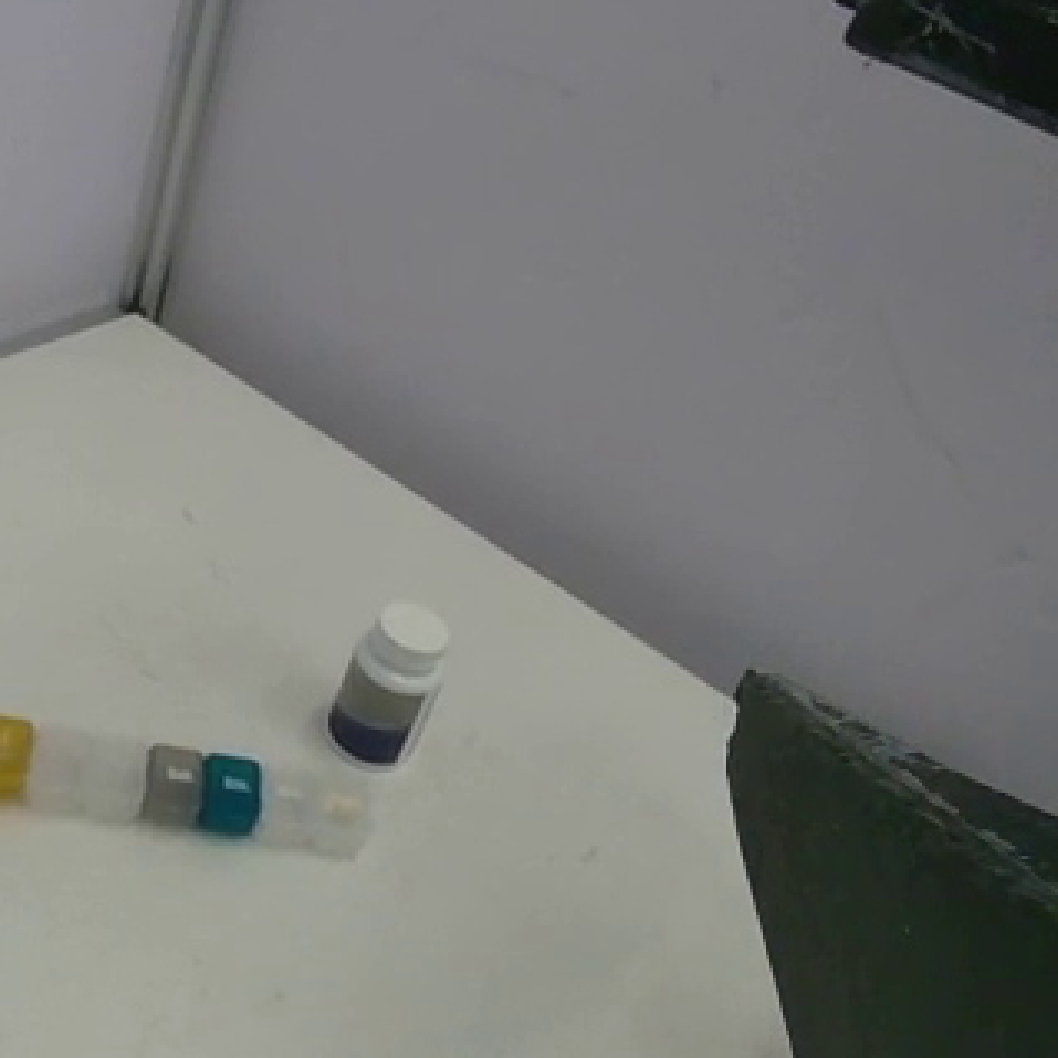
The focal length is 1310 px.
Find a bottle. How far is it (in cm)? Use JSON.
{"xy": [396, 668], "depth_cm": 67.5}
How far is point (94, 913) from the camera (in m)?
0.597
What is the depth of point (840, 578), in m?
0.837
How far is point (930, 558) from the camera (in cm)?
80.2
